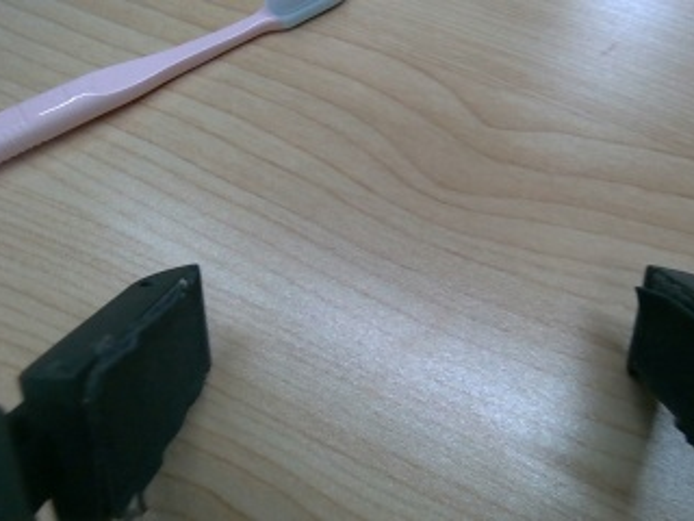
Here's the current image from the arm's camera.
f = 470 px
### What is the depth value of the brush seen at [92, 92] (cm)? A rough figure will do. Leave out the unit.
13

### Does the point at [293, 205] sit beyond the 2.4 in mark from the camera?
Yes.

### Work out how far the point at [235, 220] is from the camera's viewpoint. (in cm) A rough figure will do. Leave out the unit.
12

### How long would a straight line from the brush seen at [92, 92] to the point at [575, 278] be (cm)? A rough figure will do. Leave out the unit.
14

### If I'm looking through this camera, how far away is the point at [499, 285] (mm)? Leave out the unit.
106

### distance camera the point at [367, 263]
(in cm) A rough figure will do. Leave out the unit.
11

